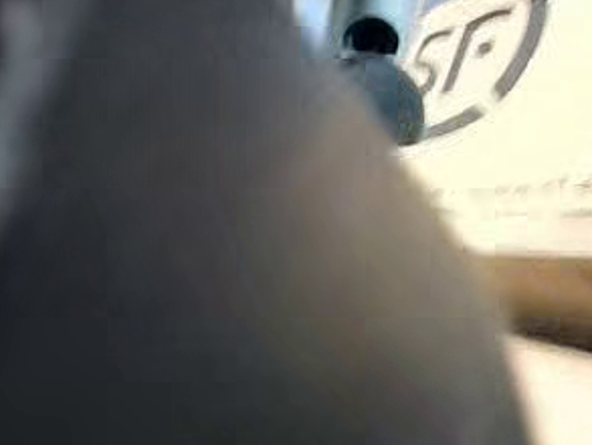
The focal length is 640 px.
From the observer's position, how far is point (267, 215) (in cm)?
6.2

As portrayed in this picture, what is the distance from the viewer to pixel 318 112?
2.68 inches

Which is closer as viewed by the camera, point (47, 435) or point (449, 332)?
point (47, 435)

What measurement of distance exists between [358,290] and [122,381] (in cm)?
2.7

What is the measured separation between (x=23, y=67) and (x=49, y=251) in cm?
1.6

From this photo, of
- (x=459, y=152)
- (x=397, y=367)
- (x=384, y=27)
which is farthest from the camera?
(x=459, y=152)

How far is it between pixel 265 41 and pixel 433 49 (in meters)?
0.24

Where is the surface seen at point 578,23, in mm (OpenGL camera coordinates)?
(97, 70, -236)

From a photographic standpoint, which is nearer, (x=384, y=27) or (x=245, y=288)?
(x=245, y=288)

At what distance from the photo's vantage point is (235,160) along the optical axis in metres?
0.06

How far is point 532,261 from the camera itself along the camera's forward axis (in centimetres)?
21.9

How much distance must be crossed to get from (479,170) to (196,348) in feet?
0.68

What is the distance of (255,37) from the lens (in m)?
0.06

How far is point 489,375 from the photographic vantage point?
84 mm

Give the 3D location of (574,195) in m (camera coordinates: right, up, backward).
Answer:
(0.086, 0.009, -0.214)

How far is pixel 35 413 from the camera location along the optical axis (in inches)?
1.92

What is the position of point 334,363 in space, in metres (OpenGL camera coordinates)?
(0.004, -0.014, -0.064)

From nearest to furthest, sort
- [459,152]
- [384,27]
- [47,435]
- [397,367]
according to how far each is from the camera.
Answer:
1. [47,435]
2. [397,367]
3. [384,27]
4. [459,152]

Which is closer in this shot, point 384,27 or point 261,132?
point 261,132

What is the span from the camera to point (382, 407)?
6.7 centimetres

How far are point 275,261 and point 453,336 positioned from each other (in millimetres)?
28

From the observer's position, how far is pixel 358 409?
0.214 feet
